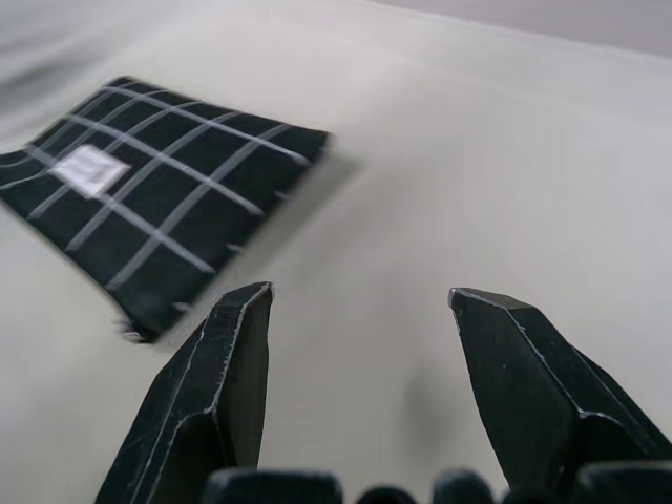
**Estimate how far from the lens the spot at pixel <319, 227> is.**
207 mm

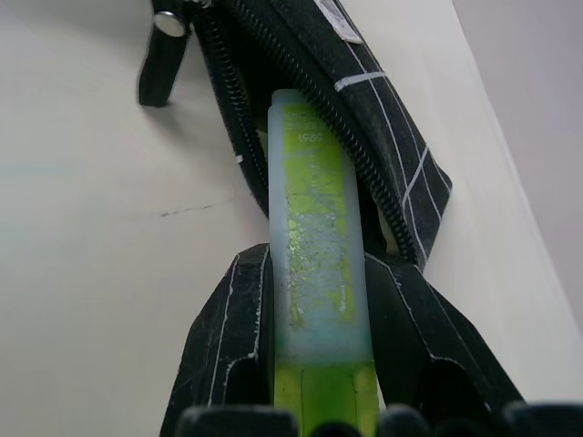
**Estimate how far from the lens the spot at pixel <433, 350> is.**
60 mm

